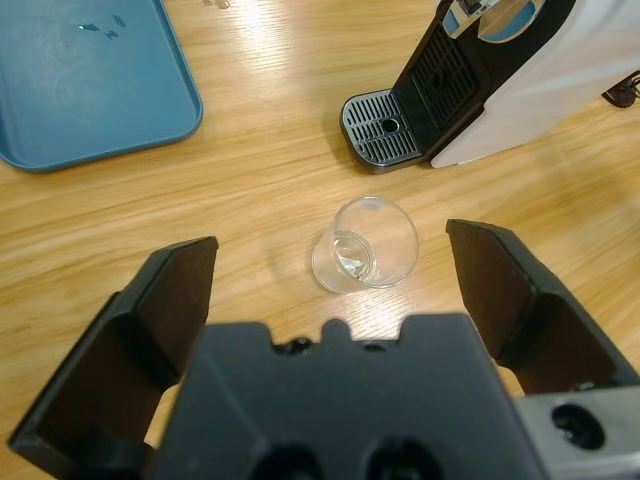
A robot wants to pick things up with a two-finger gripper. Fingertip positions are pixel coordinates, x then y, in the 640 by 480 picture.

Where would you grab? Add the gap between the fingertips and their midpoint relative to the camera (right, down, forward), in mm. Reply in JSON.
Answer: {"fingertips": [[334, 203], [392, 294]], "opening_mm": 90, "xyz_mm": [31, -9, 246]}

